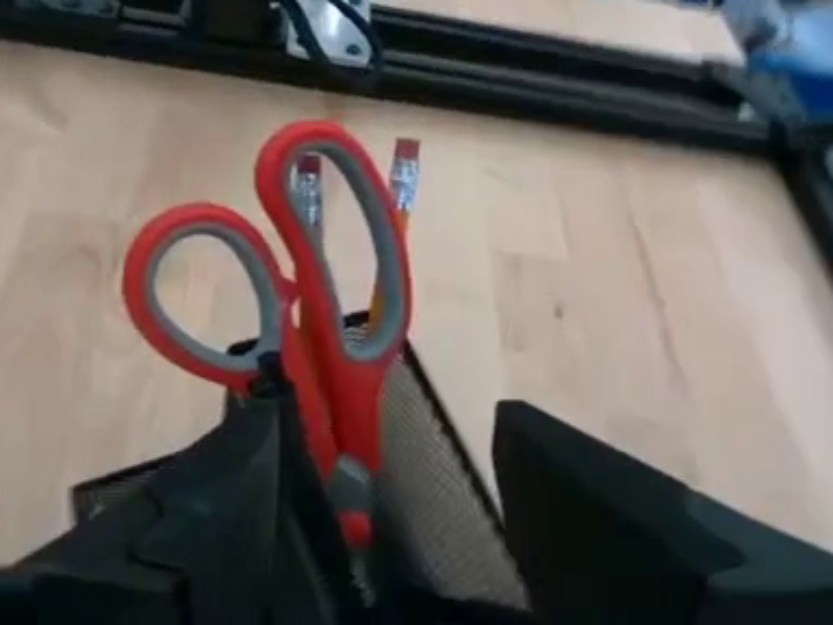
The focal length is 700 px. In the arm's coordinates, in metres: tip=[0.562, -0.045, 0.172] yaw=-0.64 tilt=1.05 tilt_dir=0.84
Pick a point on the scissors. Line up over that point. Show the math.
Scissors: at (337, 367)
Going straight down, the gripper lands at: (314, 578)
Error right in the image ≈ 0.004 m
Error up in the image ≈ 0.050 m
Image right, in the arm's axes = (cos(yaw), sin(yaw)) = (cos(-0.64), sin(-0.64)) = (0.802, -0.597)
Image up, in the arm's axes = (-sin(yaw), cos(yaw)) = (0.597, 0.802)
Move = error right * image right + error up * image up = 0.004 * (0.802, -0.597) + 0.050 * (0.597, 0.802) = (0.033, 0.038) m
Goal = tip + move = (0.562, -0.045) + (0.033, 0.038) = (0.595, -0.007) m
Distance to move = sqrt(0.033^2 + 0.038^2) = 0.050 m
Lined up to begin with (within 0.02 m)? 0.050 >= 0.02, so no
